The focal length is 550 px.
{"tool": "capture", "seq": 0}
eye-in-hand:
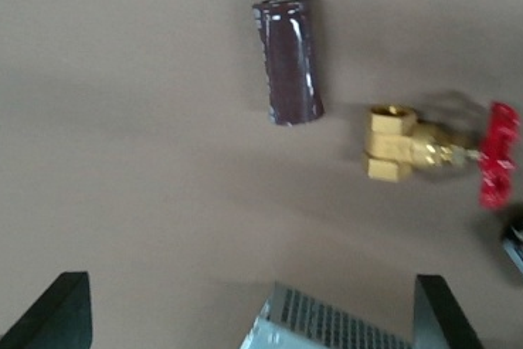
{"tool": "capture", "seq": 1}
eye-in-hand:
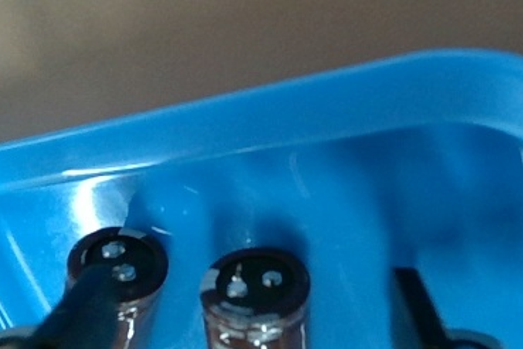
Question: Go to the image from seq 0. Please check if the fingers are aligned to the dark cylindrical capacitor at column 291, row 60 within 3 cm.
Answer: no

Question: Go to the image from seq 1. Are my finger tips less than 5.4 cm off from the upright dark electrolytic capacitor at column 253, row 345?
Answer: yes

